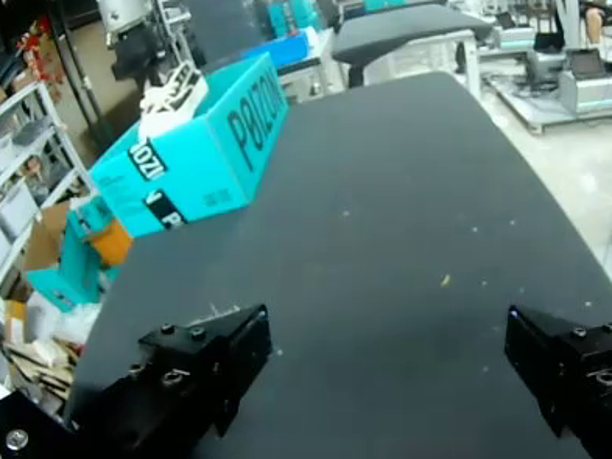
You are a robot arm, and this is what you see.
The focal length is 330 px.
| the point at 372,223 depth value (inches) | 15.2 |
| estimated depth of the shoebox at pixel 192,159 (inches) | 18.1 |
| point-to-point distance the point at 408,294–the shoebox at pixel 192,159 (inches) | 13.8 |
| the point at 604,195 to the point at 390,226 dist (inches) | 53.1 |
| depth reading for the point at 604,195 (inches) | 39.2 |
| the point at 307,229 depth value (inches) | 16.6 |
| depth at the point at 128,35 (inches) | 18.0 |
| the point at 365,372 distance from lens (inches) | 10.1 |
